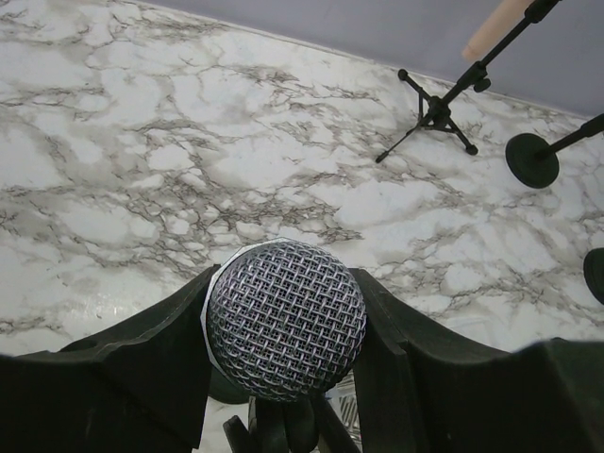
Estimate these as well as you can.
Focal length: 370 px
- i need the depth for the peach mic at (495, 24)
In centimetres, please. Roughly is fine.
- 51 cm or so.
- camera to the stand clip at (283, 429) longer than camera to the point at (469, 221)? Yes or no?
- No
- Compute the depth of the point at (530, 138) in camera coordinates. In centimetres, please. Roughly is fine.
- It's about 69 cm away.
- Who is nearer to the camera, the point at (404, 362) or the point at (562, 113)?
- I'd say the point at (404, 362).
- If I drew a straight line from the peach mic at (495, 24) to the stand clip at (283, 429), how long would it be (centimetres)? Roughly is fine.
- Roughly 58 cm in a straight line.
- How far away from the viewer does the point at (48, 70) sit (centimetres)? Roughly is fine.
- Maybe 49 cm.
